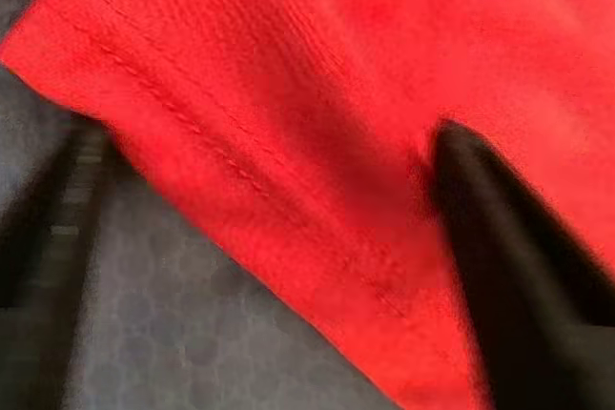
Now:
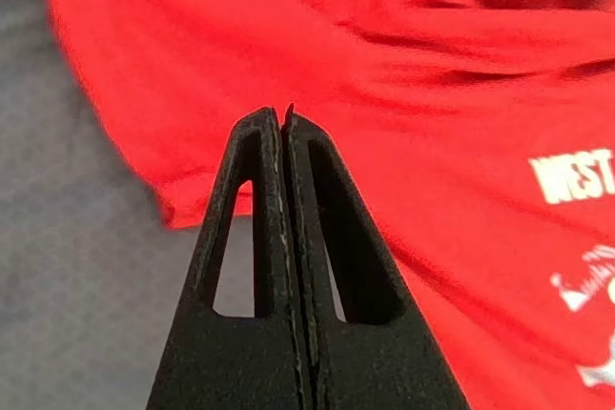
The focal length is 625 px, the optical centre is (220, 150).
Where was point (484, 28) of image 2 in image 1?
out of view
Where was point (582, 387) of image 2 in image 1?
out of view
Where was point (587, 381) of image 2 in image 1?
out of view
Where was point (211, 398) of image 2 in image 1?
on the gripper
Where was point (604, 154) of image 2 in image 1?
out of view
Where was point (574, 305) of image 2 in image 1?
out of view
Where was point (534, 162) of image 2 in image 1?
out of view
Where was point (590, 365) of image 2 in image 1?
out of view
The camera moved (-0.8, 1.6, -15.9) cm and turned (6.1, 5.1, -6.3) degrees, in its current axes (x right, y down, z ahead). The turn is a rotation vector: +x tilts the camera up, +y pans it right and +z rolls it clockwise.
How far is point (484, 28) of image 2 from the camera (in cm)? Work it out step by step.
Same point in image 1: out of view, so can't triangulate
Estimated depth ≈ 29.9 cm
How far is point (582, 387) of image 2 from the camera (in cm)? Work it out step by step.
Same point in image 1: out of view, so can't triangulate
Estimated depth ≈ 33.7 cm
